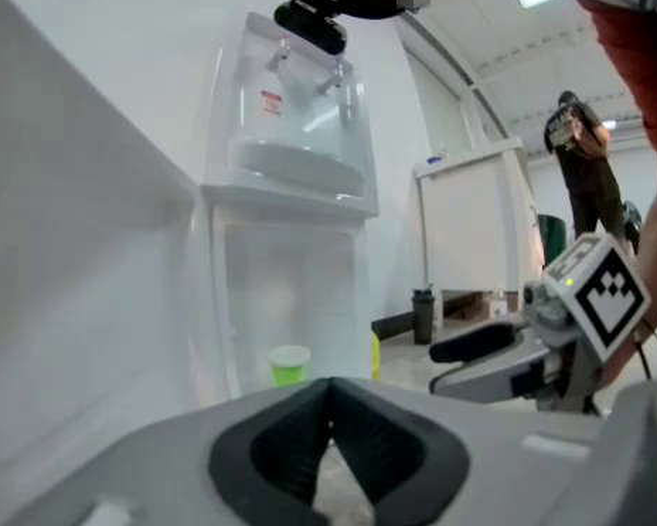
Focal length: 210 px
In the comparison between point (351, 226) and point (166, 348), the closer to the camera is point (166, 348).
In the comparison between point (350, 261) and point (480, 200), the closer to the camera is point (350, 261).
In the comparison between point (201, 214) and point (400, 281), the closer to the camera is point (201, 214).
